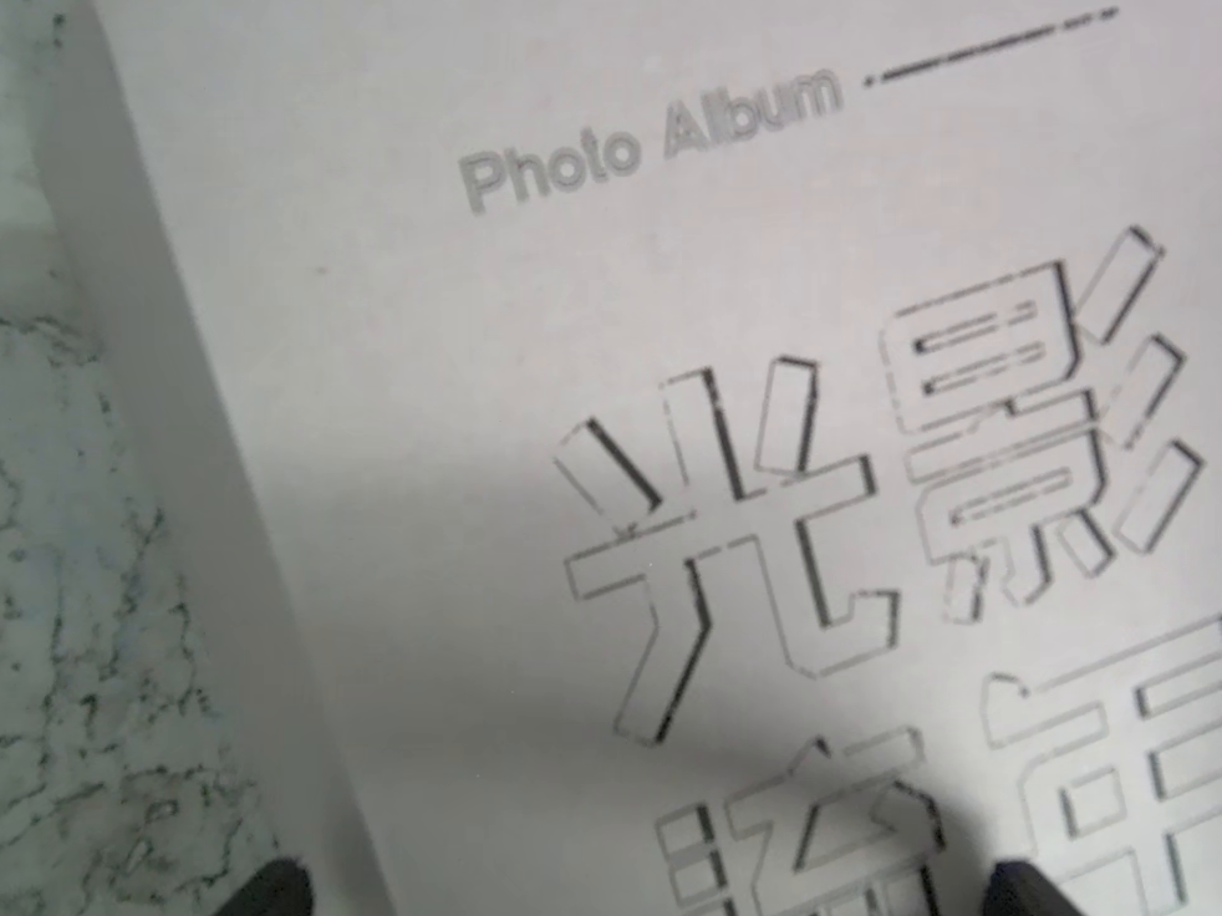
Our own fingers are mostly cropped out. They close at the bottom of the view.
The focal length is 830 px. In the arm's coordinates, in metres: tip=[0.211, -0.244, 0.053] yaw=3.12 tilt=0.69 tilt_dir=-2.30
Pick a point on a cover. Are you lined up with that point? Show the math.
Cover: pixel (698, 188)
Where the gripper would land if lowered vertically: (629, 902)
Error right in the picture ≈ -0.002 m
Error up in the picture ≈ 0.072 m
Picture right, in the arm's axes = (cos(yaw), sin(yaw)) = (cos(3.12), sin(3.12)) = (-1.000, 0.022)
Picture up, in the arm's axes = (-sin(yaw), cos(yaw)) = (-0.022, -1.000)
Move = error right × picture right + error up × picture up = -0.002 × (-1.000, 0.022) + 0.072 × (-0.022, -1.000) = (0.000, -0.072) m
Target = tip + move = (0.211, -0.244) + (0.000, -0.072) = (0.211, -0.316) m
Distance to move = √(0.000² + (-0.072)²) = 0.072 m
Lined up (within 0.02 m)? 0.072 ≥ 0.02, so no
